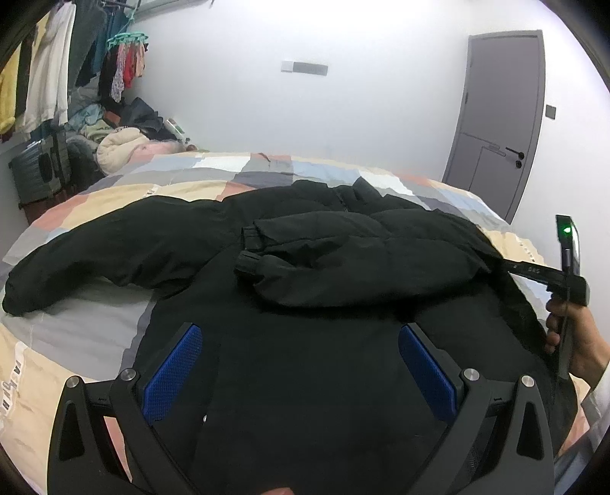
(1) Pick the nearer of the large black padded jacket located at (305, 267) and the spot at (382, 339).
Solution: the spot at (382, 339)
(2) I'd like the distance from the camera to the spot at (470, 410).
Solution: roughly 45 millimetres
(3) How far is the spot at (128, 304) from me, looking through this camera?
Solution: roughly 251 millimetres
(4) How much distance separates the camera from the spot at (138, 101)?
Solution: roughly 1255 millimetres
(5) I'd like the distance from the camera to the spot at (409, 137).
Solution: roughly 1664 millimetres
